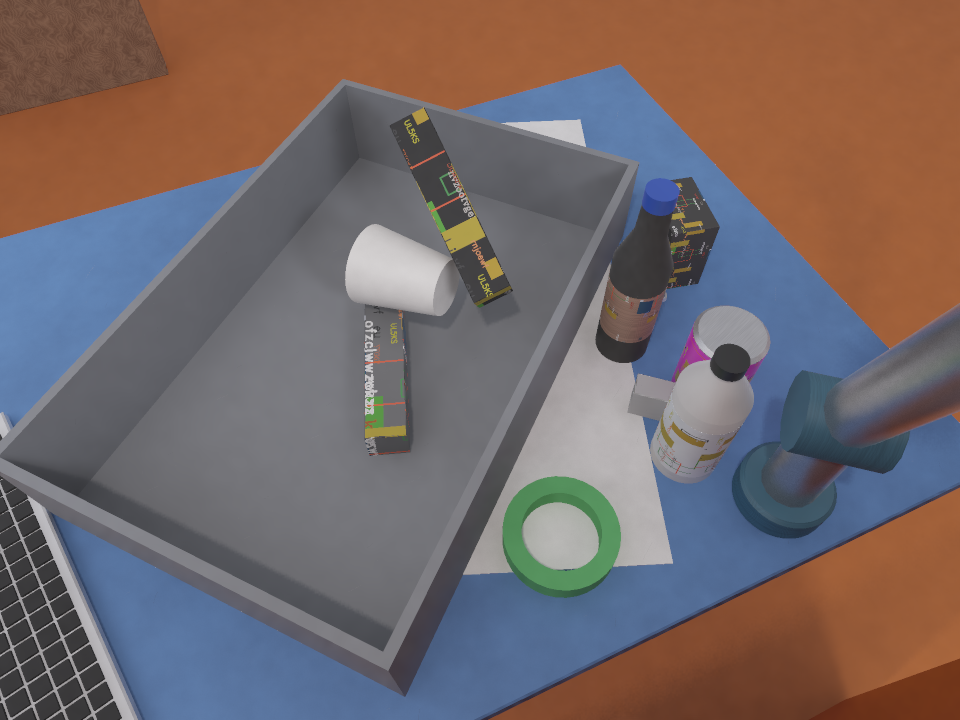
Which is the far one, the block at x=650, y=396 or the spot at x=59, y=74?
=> That's the spot at x=59, y=74.
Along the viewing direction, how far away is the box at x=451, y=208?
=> 69.1 cm.
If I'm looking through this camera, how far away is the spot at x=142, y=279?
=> The camera is 86.6 cm from the spot at x=142, y=279.
